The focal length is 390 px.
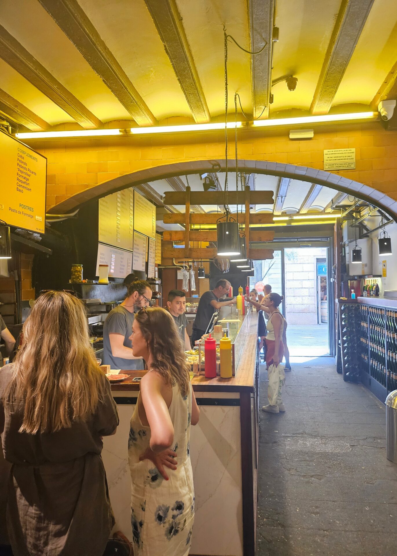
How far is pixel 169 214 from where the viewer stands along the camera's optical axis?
6332 mm

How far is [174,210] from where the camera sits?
9.95 meters

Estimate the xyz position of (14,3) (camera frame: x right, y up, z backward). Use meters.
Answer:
(-1.18, 1.76, -2.48)

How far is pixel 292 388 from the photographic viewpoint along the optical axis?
6.74m

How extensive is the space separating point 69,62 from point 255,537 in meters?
3.88

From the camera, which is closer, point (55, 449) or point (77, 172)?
point (55, 449)

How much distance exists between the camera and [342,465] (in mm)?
3830

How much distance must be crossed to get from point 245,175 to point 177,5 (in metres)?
4.23

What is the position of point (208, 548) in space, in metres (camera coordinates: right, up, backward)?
(0.06, -1.63, -2.34)

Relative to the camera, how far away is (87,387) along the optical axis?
148cm

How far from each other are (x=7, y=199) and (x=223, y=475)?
304 centimetres

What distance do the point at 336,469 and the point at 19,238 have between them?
12.7 ft

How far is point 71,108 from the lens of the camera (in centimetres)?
391

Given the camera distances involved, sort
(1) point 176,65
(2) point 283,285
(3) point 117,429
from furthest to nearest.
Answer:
(2) point 283,285 > (1) point 176,65 > (3) point 117,429

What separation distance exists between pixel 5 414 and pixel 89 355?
362 mm

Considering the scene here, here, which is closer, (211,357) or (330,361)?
(211,357)

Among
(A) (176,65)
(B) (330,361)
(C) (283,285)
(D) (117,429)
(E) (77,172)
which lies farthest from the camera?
(C) (283,285)

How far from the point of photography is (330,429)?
4.79 metres

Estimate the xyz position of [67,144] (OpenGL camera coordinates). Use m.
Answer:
(-1.62, 1.64, -4.79)

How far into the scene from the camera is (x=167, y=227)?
1169 centimetres

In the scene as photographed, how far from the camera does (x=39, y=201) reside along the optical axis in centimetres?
421

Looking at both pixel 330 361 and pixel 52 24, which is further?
pixel 330 361

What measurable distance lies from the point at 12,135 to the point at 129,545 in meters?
4.17
